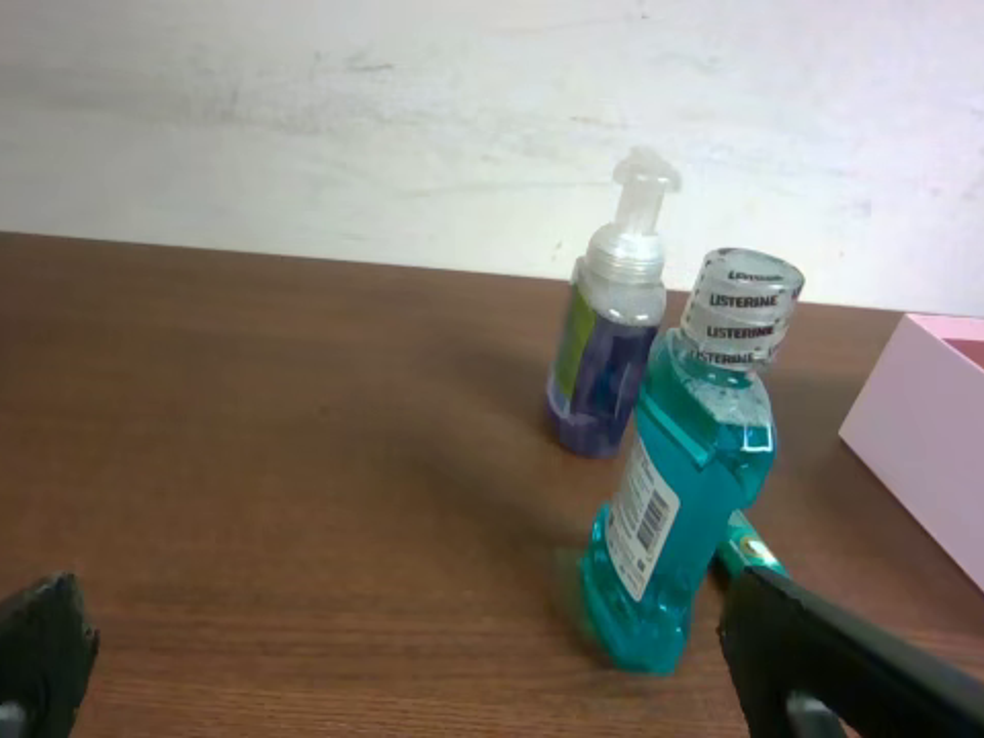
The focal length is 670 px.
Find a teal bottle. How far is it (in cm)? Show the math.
Position in the image: (706, 429)
Opposite edges: (634, 441), (760, 483)
Size in the image = sqrt((760 - 634)^2 + (483 - 441)^2) = 133 px
Real size: about 4.6 cm
Depth = focal length * real size / size in the image = 670 * 4.6 / 133 = 23.2 cm
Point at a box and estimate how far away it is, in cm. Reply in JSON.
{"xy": [956, 423], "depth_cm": 35.9}
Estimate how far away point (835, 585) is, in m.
0.34
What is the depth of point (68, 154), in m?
0.58
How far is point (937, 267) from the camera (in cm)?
62.3
